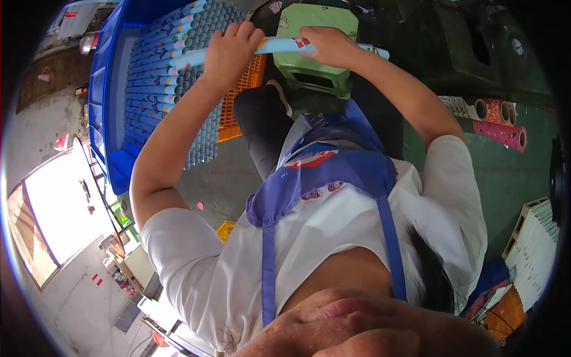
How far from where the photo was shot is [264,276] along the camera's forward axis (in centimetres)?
17.9

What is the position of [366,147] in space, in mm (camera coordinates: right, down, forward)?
(188, -79, 395)

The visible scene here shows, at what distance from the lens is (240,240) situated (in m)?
0.212

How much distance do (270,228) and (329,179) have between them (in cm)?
9.3

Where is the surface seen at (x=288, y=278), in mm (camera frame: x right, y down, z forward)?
(2, 102, 172)

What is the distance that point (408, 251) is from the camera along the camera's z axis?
0.501 ft

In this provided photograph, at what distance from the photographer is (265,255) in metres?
0.199

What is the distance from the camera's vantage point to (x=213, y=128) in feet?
2.144

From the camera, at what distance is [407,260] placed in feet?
0.481

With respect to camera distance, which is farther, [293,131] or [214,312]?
[293,131]

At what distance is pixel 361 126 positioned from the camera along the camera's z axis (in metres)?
0.454

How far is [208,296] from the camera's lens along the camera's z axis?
0.510 feet

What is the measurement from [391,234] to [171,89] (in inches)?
24.09

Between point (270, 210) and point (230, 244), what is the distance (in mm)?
70

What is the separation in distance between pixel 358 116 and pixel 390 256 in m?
0.421

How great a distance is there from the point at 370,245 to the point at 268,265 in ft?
0.378

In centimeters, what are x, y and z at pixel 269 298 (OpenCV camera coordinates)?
(-1.6, 12.0, 16.0)

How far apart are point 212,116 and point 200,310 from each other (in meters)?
0.640

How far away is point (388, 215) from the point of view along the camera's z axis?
0.185 metres
